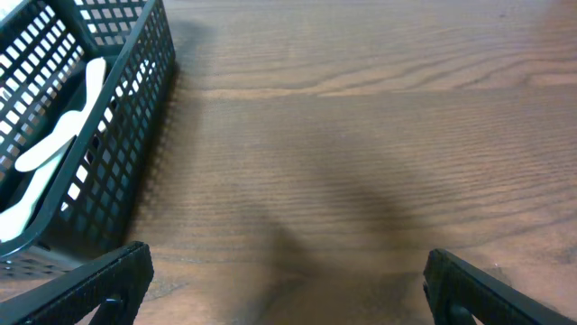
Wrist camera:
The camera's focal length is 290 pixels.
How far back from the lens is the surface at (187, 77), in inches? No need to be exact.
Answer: 13 inches
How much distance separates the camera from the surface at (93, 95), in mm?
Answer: 302 millimeters
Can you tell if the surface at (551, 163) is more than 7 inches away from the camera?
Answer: Yes
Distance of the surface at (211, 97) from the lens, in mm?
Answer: 311 millimeters
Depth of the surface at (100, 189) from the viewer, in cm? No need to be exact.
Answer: 19 centimeters
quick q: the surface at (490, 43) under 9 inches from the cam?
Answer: No
